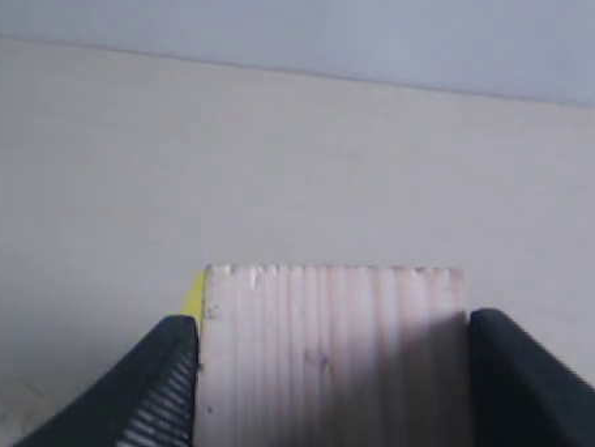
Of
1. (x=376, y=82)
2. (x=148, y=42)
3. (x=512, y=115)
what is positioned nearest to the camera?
(x=512, y=115)

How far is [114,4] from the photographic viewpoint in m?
0.605

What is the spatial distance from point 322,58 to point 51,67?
11.05 inches

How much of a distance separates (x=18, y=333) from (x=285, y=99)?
28.5 centimetres

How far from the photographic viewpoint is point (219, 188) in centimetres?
51.5

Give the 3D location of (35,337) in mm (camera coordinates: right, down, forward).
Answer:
(-175, 76, 448)

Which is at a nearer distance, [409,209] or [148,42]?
[409,209]

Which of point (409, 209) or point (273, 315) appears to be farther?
point (409, 209)

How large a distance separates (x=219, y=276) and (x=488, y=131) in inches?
17.63

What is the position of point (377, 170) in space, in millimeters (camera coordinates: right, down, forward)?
(64, -42, 505)

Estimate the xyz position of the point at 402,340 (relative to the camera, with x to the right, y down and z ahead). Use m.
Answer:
(0.018, 0.020, 0.111)

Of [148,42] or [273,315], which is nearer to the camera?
[273,315]

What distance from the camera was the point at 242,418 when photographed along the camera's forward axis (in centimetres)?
10.8

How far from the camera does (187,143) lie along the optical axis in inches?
21.85

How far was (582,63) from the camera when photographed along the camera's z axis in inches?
19.29

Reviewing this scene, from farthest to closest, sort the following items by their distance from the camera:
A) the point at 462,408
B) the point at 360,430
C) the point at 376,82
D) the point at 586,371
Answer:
the point at 376,82 > the point at 586,371 > the point at 462,408 > the point at 360,430

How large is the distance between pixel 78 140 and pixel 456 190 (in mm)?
329

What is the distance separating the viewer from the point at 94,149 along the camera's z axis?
1.848 ft

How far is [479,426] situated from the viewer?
107 millimetres

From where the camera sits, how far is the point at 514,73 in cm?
51.9

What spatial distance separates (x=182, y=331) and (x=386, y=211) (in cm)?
37.8

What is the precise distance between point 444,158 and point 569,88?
4.75 inches

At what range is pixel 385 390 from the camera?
0.292 feet
